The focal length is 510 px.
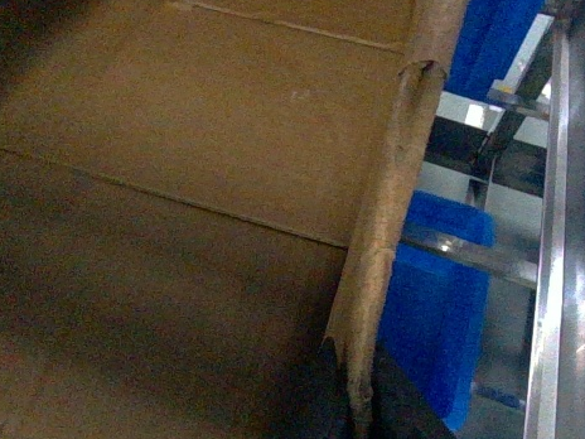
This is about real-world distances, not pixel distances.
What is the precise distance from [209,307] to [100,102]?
0.155 m

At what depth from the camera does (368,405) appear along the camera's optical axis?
0.262 feet

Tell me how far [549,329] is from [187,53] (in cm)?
31.6

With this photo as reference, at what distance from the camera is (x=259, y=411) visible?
0.792 feet

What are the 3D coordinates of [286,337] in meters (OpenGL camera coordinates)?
(-0.003, -0.060, -0.257)

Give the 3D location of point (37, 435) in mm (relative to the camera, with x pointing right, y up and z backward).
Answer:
(-120, -102, -237)

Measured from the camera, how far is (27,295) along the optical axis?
26.9 cm

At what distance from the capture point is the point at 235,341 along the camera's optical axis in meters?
0.257

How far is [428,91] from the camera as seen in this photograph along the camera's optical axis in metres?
0.100

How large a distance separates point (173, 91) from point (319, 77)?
0.307 feet

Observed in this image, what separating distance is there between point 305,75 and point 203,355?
7.28 inches

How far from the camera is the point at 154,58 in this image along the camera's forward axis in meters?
0.339

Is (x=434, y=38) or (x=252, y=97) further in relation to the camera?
(x=252, y=97)

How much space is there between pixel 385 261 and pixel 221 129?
243 millimetres

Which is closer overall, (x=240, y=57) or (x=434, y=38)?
(x=434, y=38)

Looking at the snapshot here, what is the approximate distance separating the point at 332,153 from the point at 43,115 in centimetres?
18.3

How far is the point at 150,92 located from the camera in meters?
0.327

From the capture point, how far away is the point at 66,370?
0.825ft

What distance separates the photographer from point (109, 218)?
28.8 cm

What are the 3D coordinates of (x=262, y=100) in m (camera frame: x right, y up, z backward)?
(-0.018, 0.075, -0.321)

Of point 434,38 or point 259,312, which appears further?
point 259,312
